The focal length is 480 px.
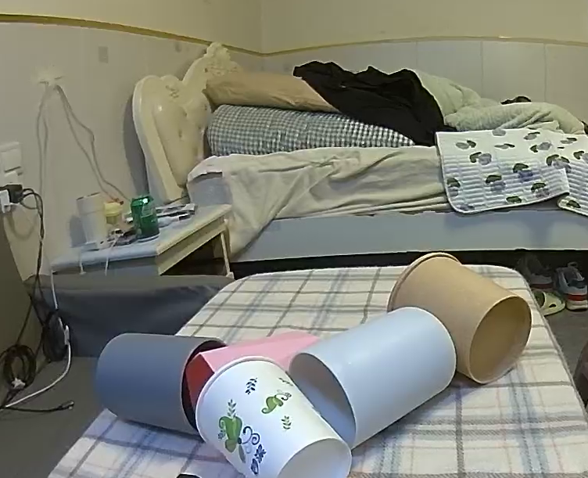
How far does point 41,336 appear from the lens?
99.4 centimetres

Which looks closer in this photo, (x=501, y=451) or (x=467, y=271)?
(x=501, y=451)

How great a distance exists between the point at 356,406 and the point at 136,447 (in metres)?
0.181

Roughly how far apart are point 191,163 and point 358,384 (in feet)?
5.399

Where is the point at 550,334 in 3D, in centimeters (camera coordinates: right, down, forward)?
(23.5, 8.3, 39.2)

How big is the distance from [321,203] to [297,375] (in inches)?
51.80

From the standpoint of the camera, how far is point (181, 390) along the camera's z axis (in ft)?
0.999

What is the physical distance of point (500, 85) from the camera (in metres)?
2.689

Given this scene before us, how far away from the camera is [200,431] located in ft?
0.935

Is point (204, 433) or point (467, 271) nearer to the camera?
point (204, 433)

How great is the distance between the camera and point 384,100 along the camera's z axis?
1.728 meters

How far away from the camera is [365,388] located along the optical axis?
0.891ft

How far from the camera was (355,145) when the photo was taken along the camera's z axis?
65.40 inches

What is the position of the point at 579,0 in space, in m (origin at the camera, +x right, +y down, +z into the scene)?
(1.630, -1.634, 2.418)

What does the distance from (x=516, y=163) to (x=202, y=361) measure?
4.479 ft

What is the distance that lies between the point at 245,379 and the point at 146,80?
1.623 meters

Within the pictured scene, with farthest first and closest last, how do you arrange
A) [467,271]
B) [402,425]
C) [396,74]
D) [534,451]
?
[396,74] → [467,271] → [402,425] → [534,451]

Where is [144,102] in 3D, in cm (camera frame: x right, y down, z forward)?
(-54.5, -49.2, 161.7)

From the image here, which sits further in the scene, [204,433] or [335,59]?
[335,59]

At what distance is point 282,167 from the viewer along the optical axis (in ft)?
5.381

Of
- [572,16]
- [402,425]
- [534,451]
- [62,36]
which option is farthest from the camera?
[572,16]

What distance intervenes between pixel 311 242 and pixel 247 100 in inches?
28.47

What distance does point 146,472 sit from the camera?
29.8cm
